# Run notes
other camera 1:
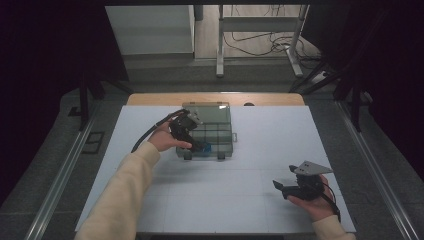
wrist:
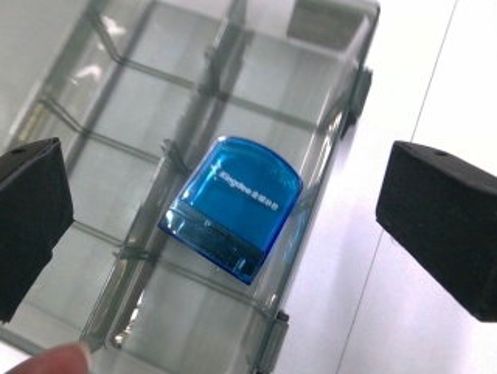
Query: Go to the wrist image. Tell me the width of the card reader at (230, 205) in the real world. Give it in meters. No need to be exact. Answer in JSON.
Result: {"value_m": 0.05}
